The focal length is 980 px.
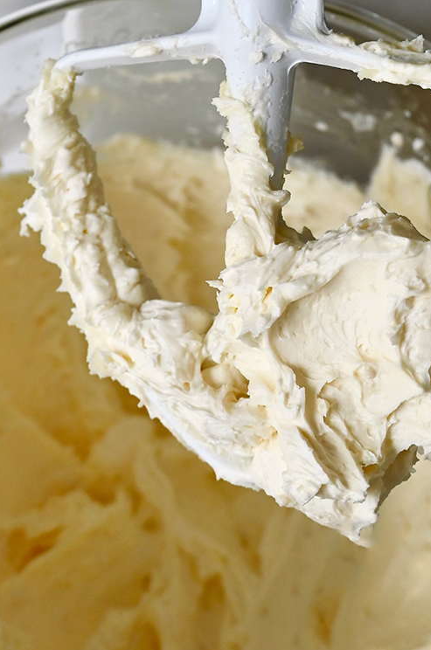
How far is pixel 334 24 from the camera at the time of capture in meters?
0.62

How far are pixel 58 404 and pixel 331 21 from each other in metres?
0.31

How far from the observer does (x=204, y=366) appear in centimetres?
45

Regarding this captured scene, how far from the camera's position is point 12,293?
26.1 inches

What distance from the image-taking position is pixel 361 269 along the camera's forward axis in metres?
0.39

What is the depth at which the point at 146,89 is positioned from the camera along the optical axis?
68 cm

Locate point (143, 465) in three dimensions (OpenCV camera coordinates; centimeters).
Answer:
(-5, 9, 65)

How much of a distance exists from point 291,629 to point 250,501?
83 mm

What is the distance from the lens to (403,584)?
24.0 inches

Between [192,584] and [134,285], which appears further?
[192,584]

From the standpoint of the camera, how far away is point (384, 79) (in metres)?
0.39

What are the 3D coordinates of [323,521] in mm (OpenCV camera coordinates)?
(47, 86, 440)

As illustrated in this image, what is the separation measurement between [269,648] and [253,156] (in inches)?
12.9

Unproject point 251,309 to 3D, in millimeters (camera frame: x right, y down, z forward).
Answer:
(14, -6, 397)

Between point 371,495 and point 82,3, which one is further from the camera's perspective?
point 82,3

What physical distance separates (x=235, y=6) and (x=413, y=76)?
0.07m

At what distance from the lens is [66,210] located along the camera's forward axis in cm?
46

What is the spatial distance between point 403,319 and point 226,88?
119 millimetres

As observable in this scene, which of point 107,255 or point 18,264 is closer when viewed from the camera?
point 107,255

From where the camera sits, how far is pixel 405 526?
628mm

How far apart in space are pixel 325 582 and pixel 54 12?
0.40 metres
